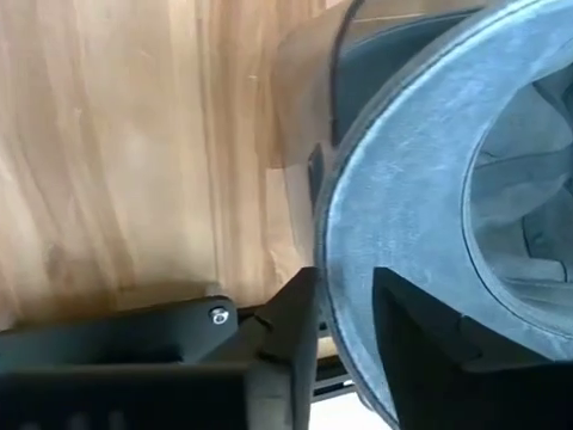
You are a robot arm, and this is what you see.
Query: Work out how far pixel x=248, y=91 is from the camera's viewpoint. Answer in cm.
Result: Its depth is about 20.2 cm.
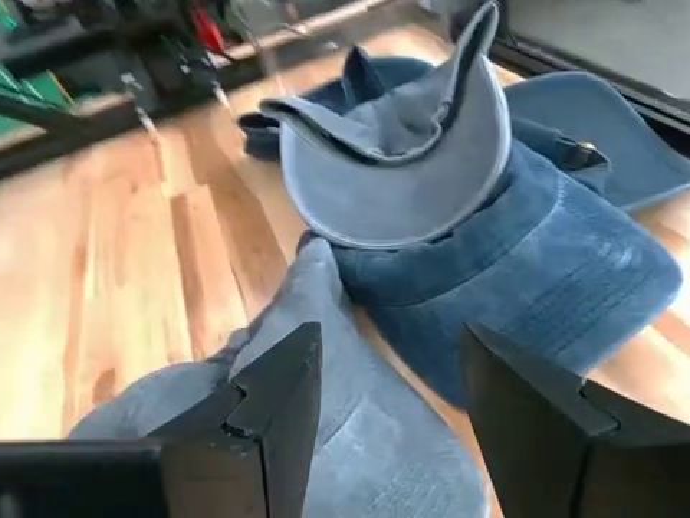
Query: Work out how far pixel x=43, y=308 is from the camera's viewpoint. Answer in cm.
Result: Its depth is about 42.0 cm.
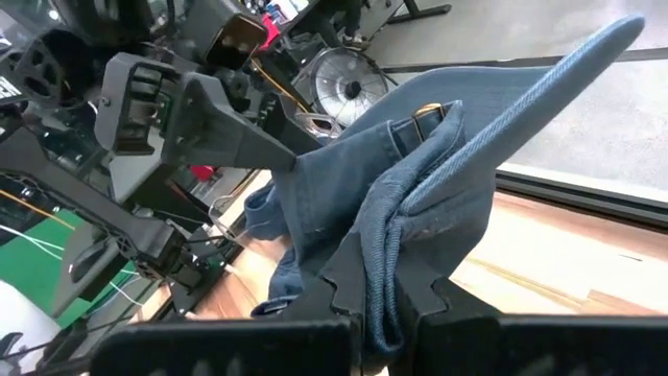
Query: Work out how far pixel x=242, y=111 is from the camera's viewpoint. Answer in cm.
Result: Its depth is about 28.5 cm.
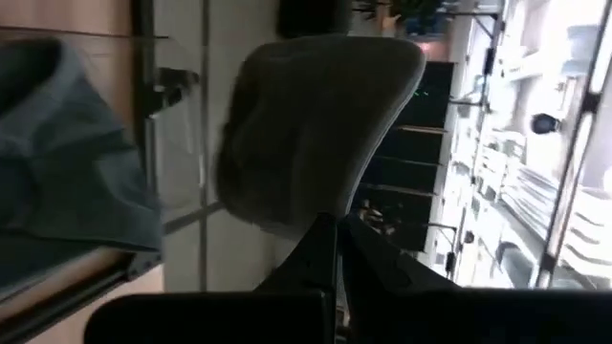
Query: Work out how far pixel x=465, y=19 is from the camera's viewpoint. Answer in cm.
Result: Its depth is about 352.5 cm.
